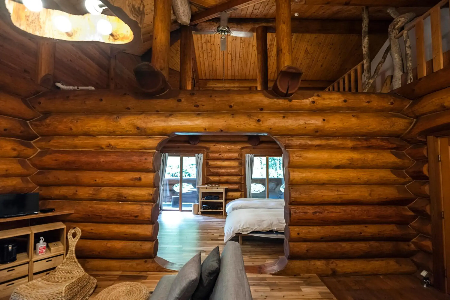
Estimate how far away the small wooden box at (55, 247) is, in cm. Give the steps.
Edges: (47, 248), (63, 246)
Actual size ≈ 22.9 cm
Size in pixels = √((63 - 47)² + (248 - 246)²) = 16 px
Focal length ≈ 210 px
Distance = focal length · actual size / size in pixels = 210 · 22.9 / 16 = 300.6 cm
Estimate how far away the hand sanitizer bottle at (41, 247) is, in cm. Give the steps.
Edges: (41, 236), (41, 254)
Actual size ≈ 24.8 cm
Size in pixels = 254 - 236 = 18 px
Distance = focal length · actual size / size in pixels = 210 · 24.8 / 18 = 289.3 cm
